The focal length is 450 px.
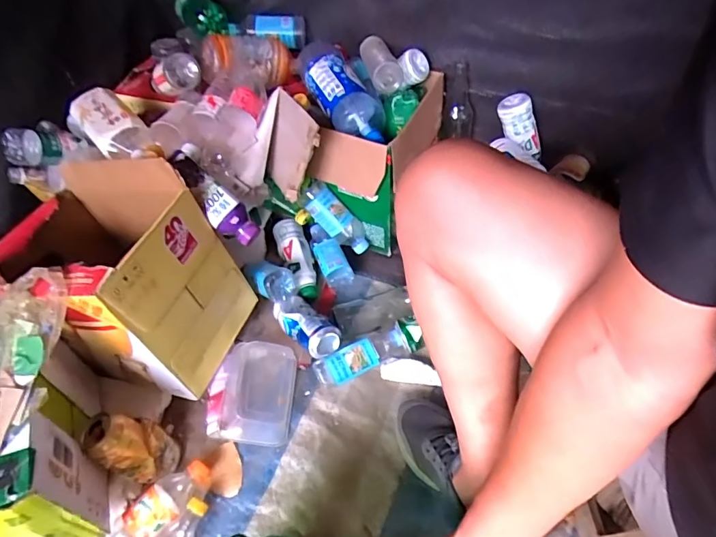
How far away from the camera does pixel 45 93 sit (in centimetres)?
87.5

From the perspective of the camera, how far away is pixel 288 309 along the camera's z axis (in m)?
0.82

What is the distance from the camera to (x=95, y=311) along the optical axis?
58.0 cm

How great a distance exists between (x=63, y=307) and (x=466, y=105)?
0.80 metres

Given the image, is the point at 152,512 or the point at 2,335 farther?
the point at 152,512

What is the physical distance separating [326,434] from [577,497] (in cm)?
44.5

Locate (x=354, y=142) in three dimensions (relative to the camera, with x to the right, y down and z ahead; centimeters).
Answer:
(-0.7, -22.6, 80.8)

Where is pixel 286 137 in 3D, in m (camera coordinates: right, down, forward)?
(-0.128, -0.236, 0.809)

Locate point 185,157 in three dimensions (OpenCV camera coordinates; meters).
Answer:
(-0.277, -0.180, 0.724)

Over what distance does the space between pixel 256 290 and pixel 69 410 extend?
13.73 inches

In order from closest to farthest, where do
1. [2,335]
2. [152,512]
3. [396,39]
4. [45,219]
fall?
[2,335]
[152,512]
[45,219]
[396,39]

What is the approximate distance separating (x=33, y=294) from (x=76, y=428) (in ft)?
0.68

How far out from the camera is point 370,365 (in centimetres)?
77.6

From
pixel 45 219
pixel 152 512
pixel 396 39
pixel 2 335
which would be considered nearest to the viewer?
pixel 2 335

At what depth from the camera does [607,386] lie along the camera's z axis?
32.2cm

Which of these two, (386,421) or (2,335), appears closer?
(2,335)

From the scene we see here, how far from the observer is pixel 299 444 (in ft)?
2.42

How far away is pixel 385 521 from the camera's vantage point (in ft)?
2.15

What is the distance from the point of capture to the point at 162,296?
64.7 centimetres

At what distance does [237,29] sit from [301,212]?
43.3 cm

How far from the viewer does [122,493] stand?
69.8 cm

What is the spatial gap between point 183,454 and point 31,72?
760 mm

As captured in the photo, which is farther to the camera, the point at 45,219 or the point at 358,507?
the point at 45,219
